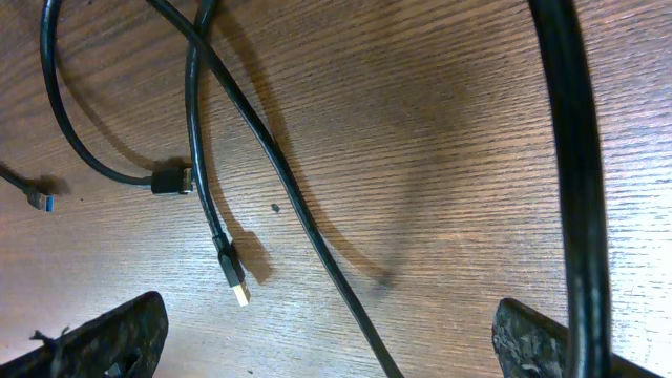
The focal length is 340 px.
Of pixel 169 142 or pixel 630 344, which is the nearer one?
pixel 630 344

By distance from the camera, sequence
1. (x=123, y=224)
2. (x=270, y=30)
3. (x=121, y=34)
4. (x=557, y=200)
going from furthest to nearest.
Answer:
(x=123, y=224)
(x=121, y=34)
(x=270, y=30)
(x=557, y=200)

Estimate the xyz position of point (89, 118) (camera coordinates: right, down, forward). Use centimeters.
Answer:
(-15.0, -4.3, 20.8)

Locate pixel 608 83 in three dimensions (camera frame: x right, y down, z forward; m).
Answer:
(0.080, -0.030, 0.098)

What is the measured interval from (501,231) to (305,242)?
0.293 ft

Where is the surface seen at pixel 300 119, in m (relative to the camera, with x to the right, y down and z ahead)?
(-0.014, -0.029, 0.146)

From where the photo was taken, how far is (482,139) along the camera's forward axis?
11.8 centimetres

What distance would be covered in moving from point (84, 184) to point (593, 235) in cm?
28.5

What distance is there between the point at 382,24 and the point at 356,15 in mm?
10

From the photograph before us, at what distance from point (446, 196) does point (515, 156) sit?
28 millimetres

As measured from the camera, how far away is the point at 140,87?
0.179 meters

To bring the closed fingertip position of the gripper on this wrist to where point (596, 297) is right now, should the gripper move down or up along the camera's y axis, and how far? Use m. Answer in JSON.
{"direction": "up", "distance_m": 0.017}

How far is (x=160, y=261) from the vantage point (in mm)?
235

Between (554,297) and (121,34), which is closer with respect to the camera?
(554,297)

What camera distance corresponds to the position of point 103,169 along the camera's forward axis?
21.3 cm

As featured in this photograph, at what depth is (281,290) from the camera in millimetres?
192

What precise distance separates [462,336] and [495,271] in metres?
0.039

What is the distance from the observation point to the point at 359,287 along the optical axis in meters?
0.167

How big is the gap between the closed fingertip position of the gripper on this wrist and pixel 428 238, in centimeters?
6.3

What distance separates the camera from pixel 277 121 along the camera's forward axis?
0.496ft

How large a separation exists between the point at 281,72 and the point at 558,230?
0.395ft

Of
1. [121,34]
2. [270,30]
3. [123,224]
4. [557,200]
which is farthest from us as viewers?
[123,224]

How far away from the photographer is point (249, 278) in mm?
200

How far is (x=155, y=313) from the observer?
89mm

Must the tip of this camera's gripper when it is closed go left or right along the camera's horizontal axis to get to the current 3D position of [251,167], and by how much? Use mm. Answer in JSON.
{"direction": "left", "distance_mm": 40}

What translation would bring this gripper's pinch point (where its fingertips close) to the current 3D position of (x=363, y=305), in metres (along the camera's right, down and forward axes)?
(0.016, 0.024, 0.076)
